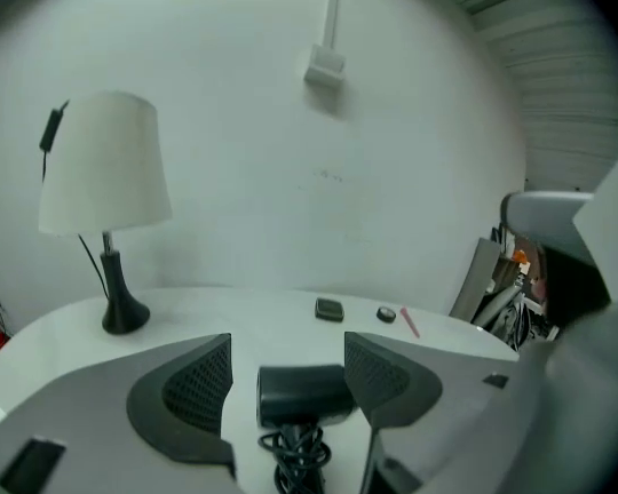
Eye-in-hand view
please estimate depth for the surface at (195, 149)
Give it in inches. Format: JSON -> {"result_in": 11.9}
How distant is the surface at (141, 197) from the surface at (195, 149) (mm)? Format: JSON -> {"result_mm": 216}
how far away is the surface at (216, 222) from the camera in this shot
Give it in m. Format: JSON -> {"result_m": 0.364}
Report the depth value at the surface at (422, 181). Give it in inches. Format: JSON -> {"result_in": 20.1}
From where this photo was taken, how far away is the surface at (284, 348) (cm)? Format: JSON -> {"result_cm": 27.5}
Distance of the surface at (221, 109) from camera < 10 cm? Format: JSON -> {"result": false}
